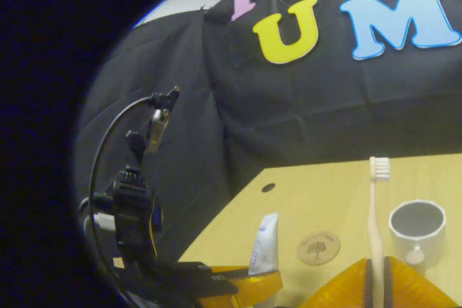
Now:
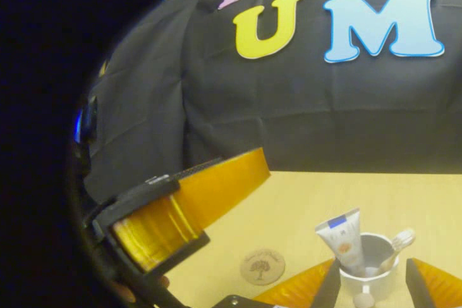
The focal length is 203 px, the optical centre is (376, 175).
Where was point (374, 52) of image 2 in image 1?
[398, 46]
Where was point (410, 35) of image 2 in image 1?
[428, 28]
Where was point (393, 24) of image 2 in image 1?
[410, 19]
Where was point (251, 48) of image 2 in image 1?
[279, 54]
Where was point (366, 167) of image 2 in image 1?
[407, 153]
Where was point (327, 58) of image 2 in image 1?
[355, 56]
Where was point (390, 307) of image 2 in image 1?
[441, 274]
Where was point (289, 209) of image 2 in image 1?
[340, 194]
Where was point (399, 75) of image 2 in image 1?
[425, 65]
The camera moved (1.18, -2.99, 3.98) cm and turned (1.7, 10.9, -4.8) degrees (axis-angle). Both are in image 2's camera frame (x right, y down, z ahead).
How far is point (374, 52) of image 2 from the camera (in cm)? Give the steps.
In image 1: (398, 46)
Lens distortion: too large to triangulate
Depth ≈ 49.6 cm
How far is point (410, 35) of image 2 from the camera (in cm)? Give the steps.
In image 1: (428, 28)
Lens distortion: too large to triangulate
Depth ≈ 44.5 cm
